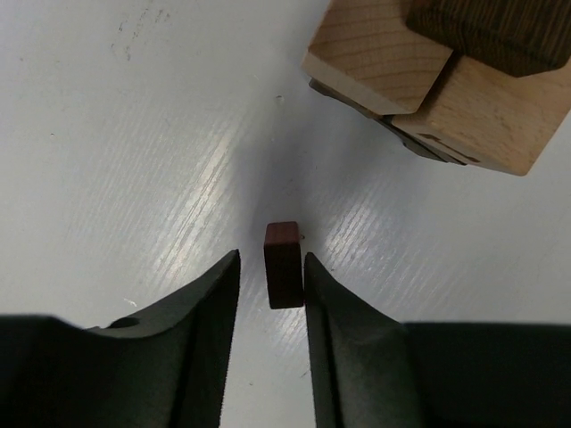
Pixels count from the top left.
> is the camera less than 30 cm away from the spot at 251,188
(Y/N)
Y
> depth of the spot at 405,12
7.6 cm
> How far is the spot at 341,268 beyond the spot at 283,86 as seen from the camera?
2.2 cm
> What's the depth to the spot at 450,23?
6.7 cm
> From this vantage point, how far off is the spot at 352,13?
7.6 cm
